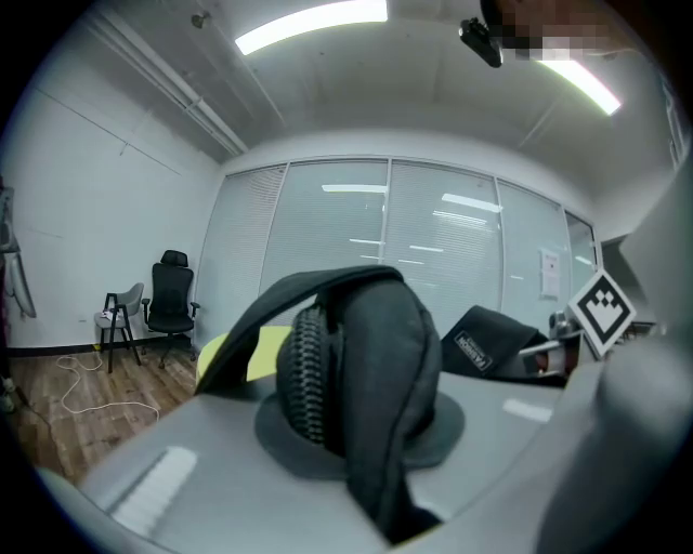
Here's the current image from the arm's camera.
The surface at (x=381, y=175) lies at roughly 1.44 meters from the camera.
Between the surface at (x=450, y=265) and the surface at (x=310, y=180), the one lying at greater depth is the surface at (x=310, y=180).
In camera coordinates, the surface at (x=305, y=264) has a depth of 1.44 meters.
Looking through the camera, the surface at (x=210, y=229) is about 1.74 meters away.
From the look of it, the surface at (x=403, y=194) is 1.38 meters from the camera.
As the crow flies, the surface at (x=381, y=175) to the surface at (x=292, y=247) is 1.11 meters.
Measured from the camera, the surface at (x=292, y=247) is 1.48 meters away.
